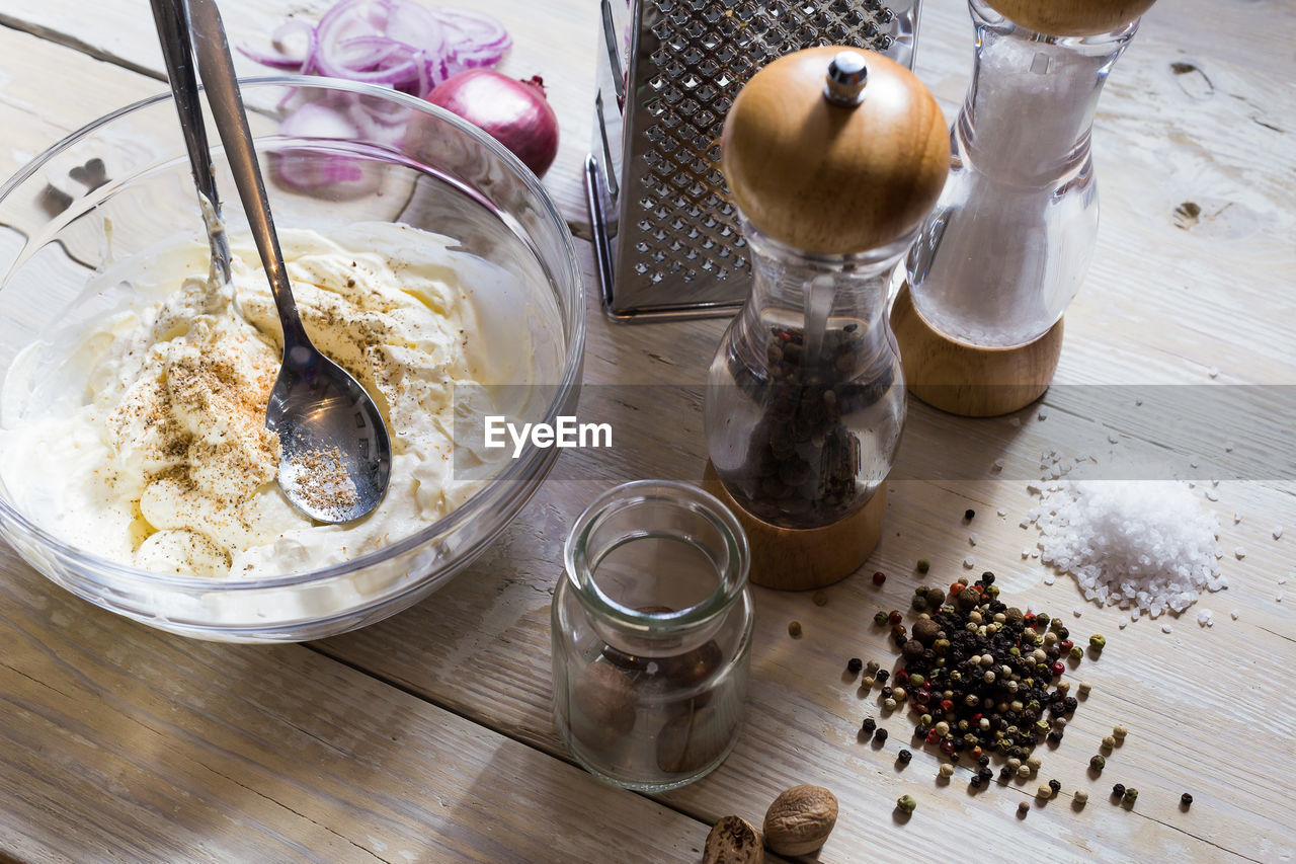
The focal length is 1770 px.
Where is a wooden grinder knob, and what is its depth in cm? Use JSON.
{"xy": [834, 149], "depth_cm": 46.8}
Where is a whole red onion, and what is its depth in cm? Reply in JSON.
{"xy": [504, 111], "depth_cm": 69.1}
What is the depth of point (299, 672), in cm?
58.2
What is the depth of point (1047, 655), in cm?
58.9
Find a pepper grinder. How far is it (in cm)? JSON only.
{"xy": [819, 306], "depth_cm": 52.3}
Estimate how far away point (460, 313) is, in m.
0.637
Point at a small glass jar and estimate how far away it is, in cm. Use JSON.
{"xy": [651, 636], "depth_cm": 51.9}
